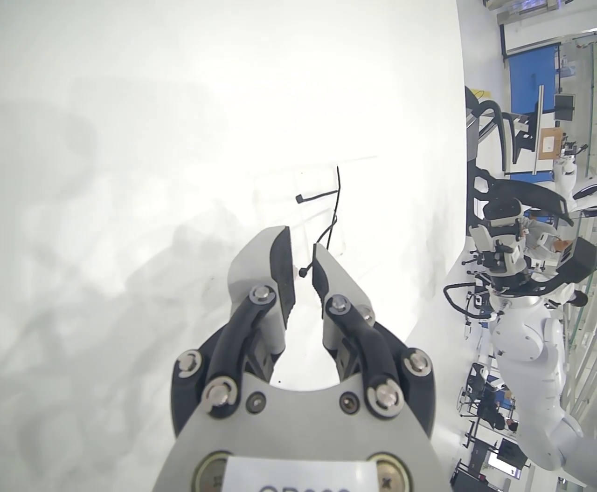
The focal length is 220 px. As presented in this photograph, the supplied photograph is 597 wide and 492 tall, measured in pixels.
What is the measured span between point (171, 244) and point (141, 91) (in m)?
0.080

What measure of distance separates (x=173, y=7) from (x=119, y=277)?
0.146 m

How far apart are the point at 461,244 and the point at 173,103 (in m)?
0.656

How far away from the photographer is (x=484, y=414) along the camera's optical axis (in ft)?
14.382

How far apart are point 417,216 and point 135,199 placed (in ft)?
1.184

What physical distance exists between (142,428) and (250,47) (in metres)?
0.245

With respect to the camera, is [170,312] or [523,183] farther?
[523,183]

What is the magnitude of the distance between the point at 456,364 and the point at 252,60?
189.88 inches

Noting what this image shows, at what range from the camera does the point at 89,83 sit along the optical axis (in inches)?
3.60

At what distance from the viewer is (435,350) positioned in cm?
275.3

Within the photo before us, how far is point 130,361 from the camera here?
0.115 meters

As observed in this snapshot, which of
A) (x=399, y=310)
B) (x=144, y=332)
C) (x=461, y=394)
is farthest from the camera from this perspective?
(x=461, y=394)

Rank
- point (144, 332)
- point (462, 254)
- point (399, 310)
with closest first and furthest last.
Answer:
point (144, 332) < point (399, 310) < point (462, 254)

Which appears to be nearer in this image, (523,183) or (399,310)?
(399,310)

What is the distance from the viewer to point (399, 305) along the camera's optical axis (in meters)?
0.341

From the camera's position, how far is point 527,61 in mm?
3546

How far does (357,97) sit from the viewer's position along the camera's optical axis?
0.722 ft

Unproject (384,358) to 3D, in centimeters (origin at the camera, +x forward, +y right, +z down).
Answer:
(6.7, 2.4, 3.5)

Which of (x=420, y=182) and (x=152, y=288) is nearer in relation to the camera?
(x=152, y=288)

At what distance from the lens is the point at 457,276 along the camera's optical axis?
114.14 inches

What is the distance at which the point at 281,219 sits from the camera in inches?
6.87

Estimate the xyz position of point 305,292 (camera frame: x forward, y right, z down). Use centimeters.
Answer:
(20.1, 0.2, 4.2)

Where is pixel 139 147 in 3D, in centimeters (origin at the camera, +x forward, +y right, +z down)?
(10.8, -8.3, -5.0)
